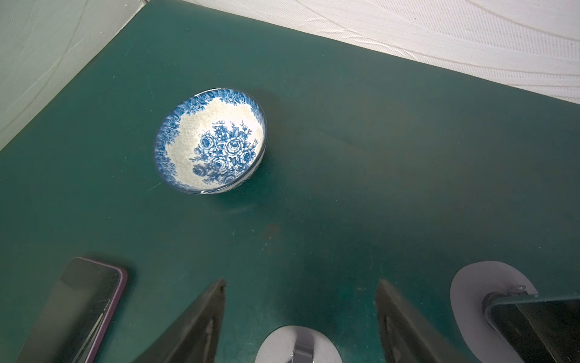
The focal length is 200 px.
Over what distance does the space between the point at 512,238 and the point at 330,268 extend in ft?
0.630

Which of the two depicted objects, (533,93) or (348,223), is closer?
(348,223)

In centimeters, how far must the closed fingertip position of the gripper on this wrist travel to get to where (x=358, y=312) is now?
13.8

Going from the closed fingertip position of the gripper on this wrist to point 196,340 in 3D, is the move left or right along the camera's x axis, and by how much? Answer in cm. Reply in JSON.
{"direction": "left", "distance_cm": 3.6}

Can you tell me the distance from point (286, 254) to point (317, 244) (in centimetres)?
3.6

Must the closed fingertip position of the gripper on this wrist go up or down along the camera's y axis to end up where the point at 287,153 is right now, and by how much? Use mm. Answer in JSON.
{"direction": "up", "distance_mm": 76}

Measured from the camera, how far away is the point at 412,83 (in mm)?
294

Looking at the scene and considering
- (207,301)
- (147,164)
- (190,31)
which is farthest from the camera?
(190,31)

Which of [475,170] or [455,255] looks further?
[475,170]

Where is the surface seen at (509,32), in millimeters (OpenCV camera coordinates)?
(255, -163, 247)

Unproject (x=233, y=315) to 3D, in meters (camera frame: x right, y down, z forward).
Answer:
(-0.066, 0.130, 0.201)

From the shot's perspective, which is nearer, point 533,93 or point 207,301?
point 207,301

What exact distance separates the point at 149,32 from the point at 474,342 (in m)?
0.612

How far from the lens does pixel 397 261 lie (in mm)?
210

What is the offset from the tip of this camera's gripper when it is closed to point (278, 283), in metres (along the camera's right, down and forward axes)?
(-0.021, 0.054, 0.115)

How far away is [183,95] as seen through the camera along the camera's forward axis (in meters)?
0.311

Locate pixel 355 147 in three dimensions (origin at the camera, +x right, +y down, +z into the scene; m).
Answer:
(0.071, -0.033, 0.261)

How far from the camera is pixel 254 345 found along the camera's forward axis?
191 mm

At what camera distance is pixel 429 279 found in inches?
7.98

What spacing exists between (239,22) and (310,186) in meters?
0.324

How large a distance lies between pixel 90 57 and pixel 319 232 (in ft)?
1.699

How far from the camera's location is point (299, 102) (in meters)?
0.294

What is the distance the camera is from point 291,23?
35.7cm

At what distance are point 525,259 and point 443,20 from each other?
27.9 centimetres

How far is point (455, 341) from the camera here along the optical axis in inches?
7.22

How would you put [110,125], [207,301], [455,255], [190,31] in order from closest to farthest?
1. [207,301]
2. [455,255]
3. [110,125]
4. [190,31]

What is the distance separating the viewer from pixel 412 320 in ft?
0.226
